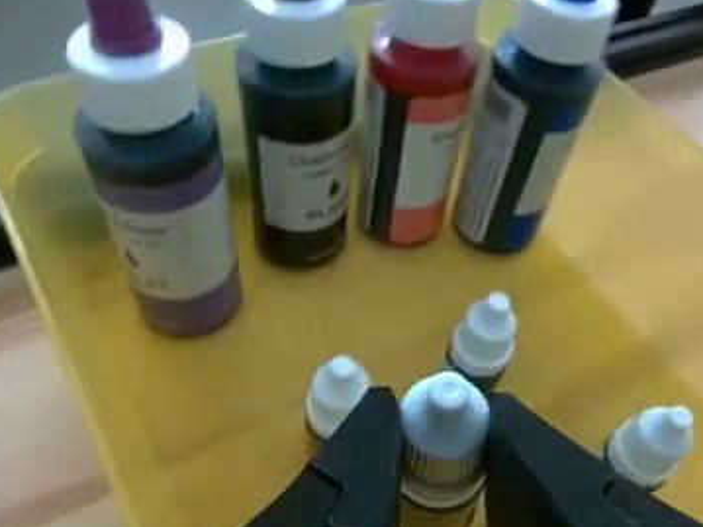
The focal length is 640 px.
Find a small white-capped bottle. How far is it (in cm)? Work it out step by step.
Pixel: (484, 334)
Edges: (462, 321), (512, 355)
Size in the image = √((512 − 462)² + (355 − 321)²) = 60 px
Physical size ≈ 1.8 cm
Distance from the camera = focal length × physical size ÷ size in the image = 640 × 1.8 ÷ 60 = 19.2 cm
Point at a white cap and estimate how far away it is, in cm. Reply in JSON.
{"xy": [341, 381], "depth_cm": 15.5}
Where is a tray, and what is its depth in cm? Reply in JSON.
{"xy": [690, 304], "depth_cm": 22.2}
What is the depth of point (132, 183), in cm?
15.2
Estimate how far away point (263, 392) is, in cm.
20.1
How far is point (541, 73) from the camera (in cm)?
18.4
